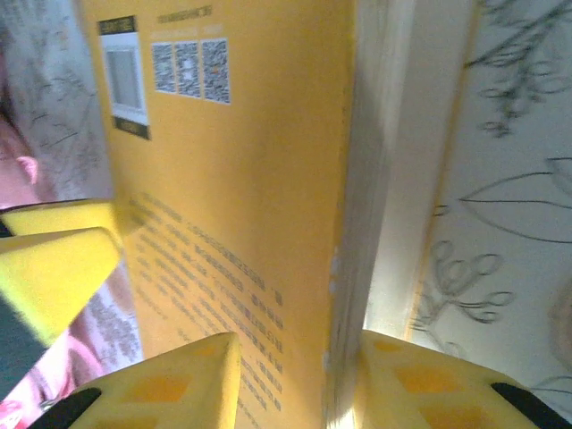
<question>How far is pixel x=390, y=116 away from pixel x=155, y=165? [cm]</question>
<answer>9.0 cm</answer>
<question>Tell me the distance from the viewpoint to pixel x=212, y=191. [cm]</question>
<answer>10.6 cm</answer>
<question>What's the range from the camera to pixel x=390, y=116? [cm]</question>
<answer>7.5 cm</answer>
